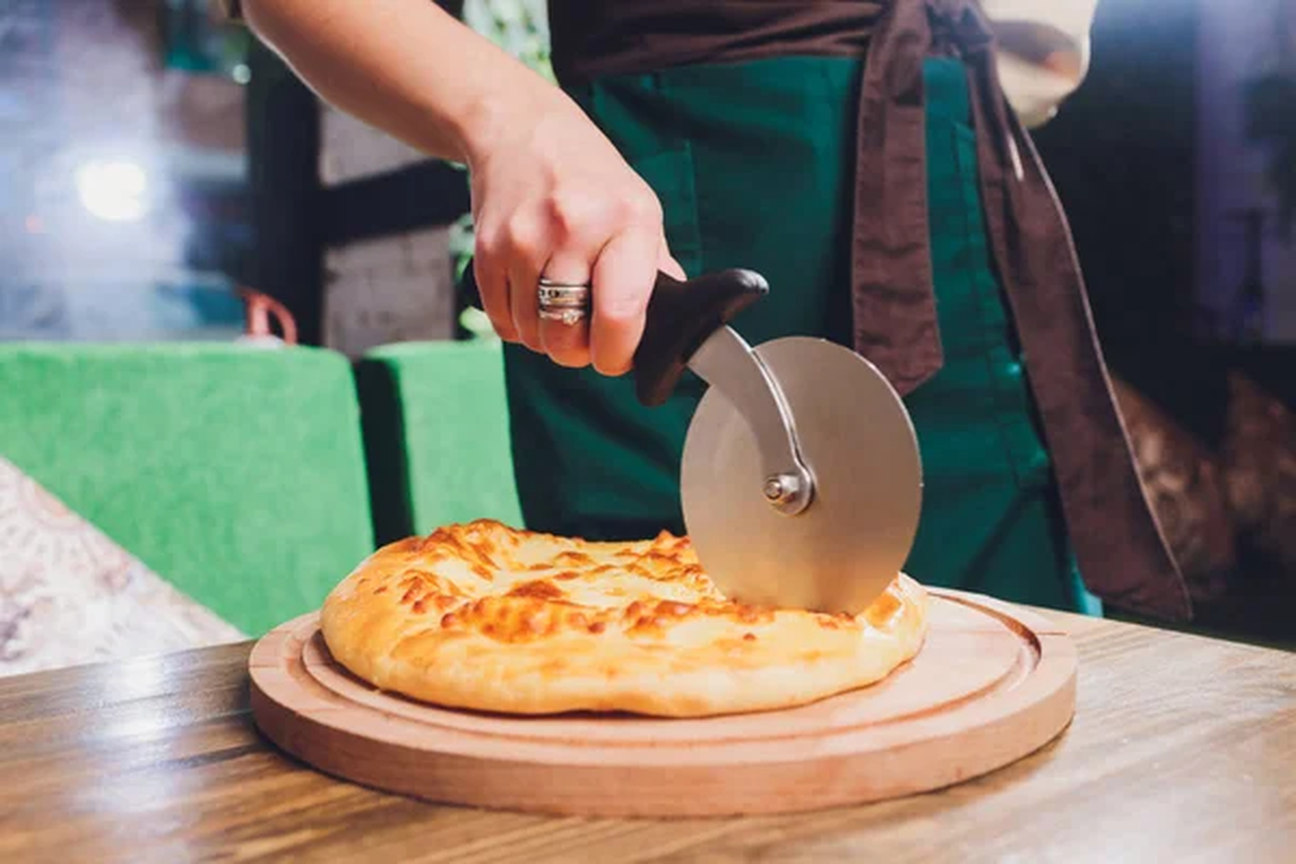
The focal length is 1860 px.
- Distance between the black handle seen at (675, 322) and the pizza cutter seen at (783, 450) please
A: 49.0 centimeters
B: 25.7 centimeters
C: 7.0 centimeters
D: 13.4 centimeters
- C: 7.0 centimeters
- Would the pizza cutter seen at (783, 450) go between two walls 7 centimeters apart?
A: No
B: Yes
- A: No
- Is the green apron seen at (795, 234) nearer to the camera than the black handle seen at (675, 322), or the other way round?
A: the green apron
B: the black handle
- B: the black handle
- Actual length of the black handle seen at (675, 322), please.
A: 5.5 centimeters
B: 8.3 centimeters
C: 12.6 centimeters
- C: 12.6 centimeters
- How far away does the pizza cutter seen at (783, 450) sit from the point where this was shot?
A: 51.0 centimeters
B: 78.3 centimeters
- B: 78.3 centimeters
